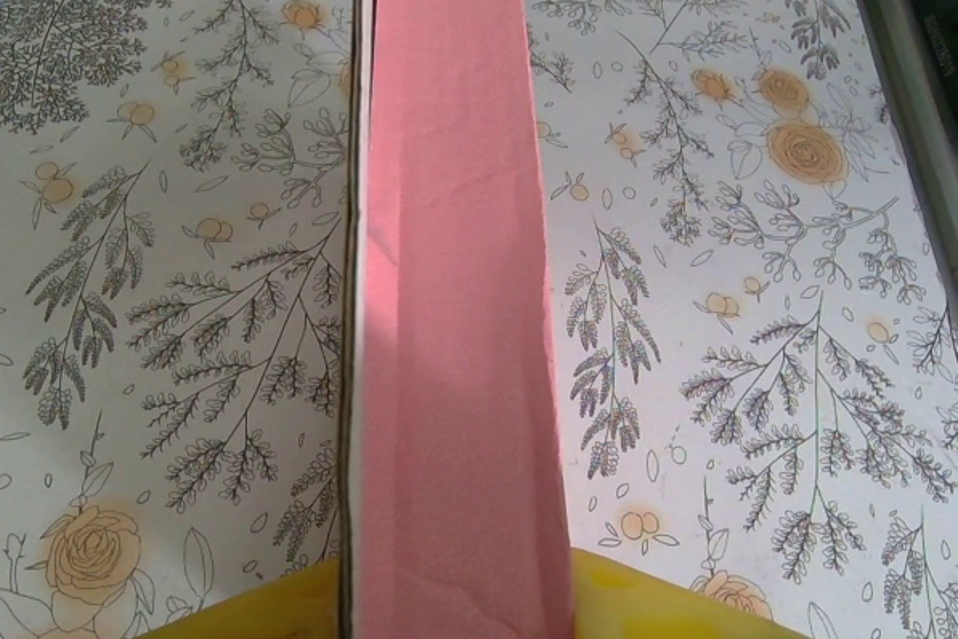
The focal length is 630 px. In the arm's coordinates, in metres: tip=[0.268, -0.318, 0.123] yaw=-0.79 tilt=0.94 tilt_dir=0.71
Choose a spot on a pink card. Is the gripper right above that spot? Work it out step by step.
Pink card: at (461, 585)
Where the gripper would land: (462, 586)
Gap right in the image ≈ -0.002 m
Gap up in the image ≈ -0.004 m
Image right, in the arm's axes = (cos(yaw), sin(yaw)) = (cos(-0.79), sin(-0.79)) = (0.704, -0.710)
Image up, in the arm's axes = (-sin(yaw), cos(yaw)) = (0.710, 0.704)
Move = gap right × image right + gap up × image up = -0.002 × (0.704, -0.710) + (-0.004) × (0.710, 0.704) = (-0.004, -0.001) m
Target = tip + move = (0.268, -0.318) + (-0.004, -0.001) = (0.264, -0.319) m
Length of the move = √((-0.004)² + (-0.001)²) = 0.004 m
Lined up (within 0.02 m)? 0.004 < 0.02, so yes
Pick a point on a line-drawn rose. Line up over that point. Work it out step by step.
Line-drawn rose: at (806, 151)
Where the gripper would land: (462, 586)
Gap right in the image ≈ 0.179 m
Gap up in the image ≈ 0.211 m
Image right, in the arm's axes = (cos(yaw), sin(yaw)) = (cos(-0.79), sin(-0.79)) = (0.704, -0.710)
Image up, in the arm's axes = (-sin(yaw), cos(yaw)) = (0.710, 0.704)
Move = gap right × image right + gap up × image up = 0.179 × (0.704, -0.710) + 0.211 × (0.710, 0.704) = (0.276, 0.021) m
Target = tip + move = (0.268, -0.318) + (0.276, 0.021) = (0.544, -0.297) m
Length of the move = √(0.276² + 0.021²) = 0.277 m
Already lined up (within 0.02 m)? 0.277 ≥ 0.02, so no
